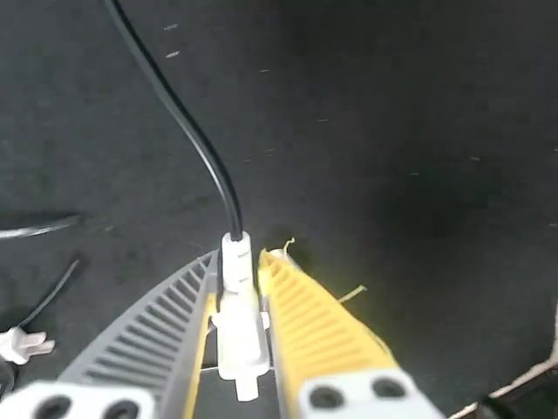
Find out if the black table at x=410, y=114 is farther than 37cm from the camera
No
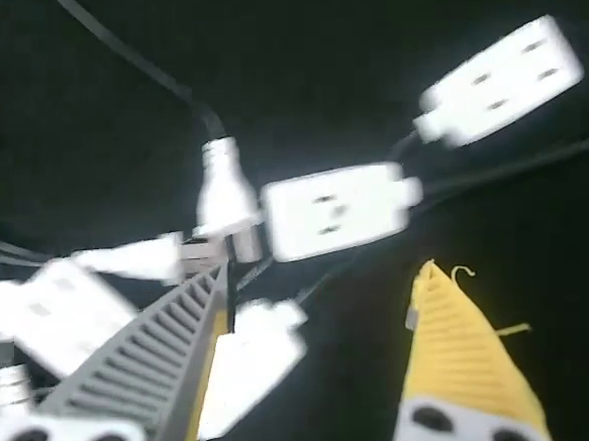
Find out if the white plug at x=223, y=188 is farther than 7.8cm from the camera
Yes
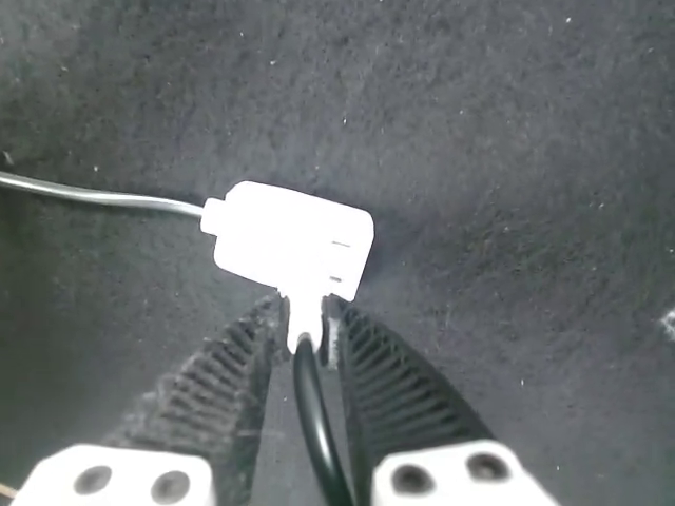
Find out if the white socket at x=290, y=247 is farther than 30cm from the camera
No
